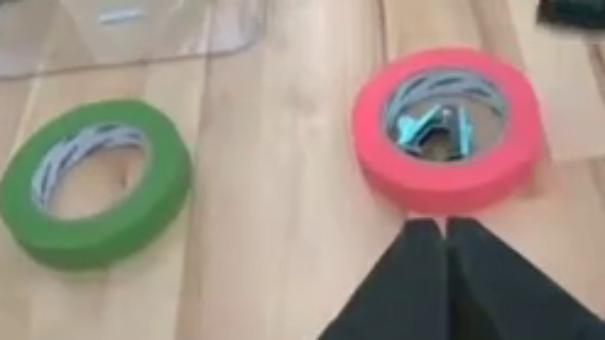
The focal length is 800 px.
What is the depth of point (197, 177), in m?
0.529
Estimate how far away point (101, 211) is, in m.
0.520
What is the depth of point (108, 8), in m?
0.667
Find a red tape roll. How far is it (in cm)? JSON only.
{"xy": [432, 187], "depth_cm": 46.7}
